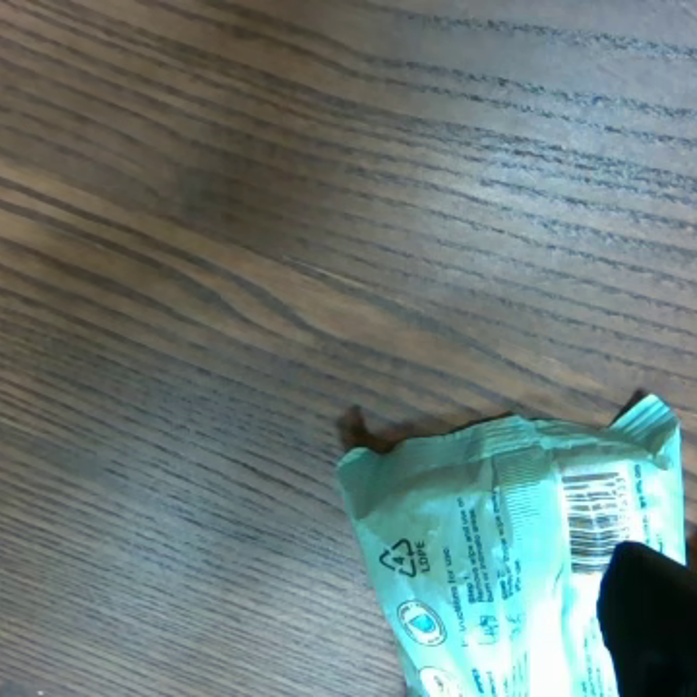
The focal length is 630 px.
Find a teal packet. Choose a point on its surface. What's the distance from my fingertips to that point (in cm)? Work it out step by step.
Where the fingertips would meet: pixel (278, 572), depth ≈ 9.5 cm
Teal packet: pixel (496, 510), depth ≈ 14.6 cm
Forward = object depth − fingertip depth = 14.6 − 9.5 = 5.1 cm
Right of the fingertips ≈ 5.0 cm
Down from the fingertips ≈ 0.4 cm
Distance = √(forward² + right² + down²) = √(5.1² + 5.0² + 0.4²) = 7.2 cm
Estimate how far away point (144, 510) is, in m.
0.181
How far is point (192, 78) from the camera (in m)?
0.147
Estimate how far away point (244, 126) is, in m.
0.149
